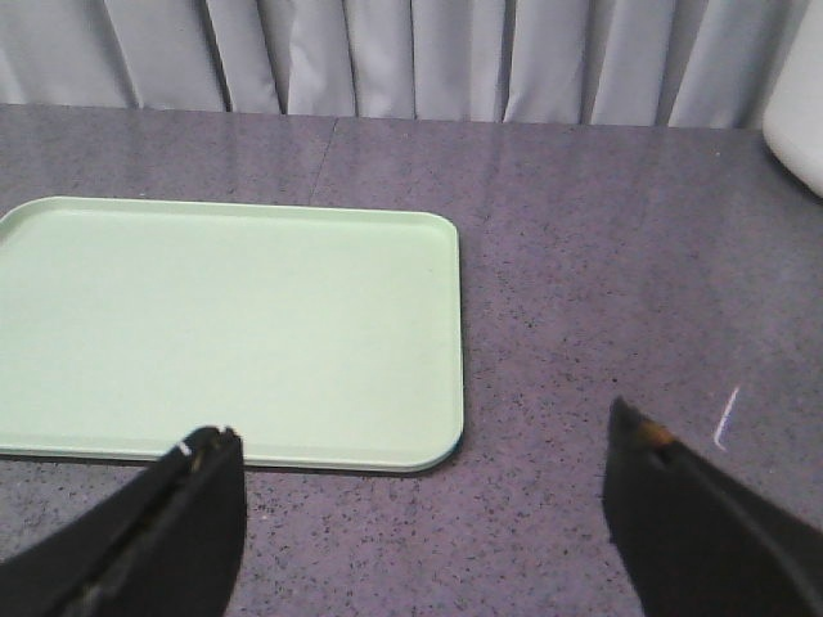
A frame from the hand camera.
Input: I need to center on the tray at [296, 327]. Shift left or right?
Output: Left.
Input: How much does the wrist need to advance for the fingertips to be even with the tray (centimeters)? Round it.
Output: ~31 centimetres.
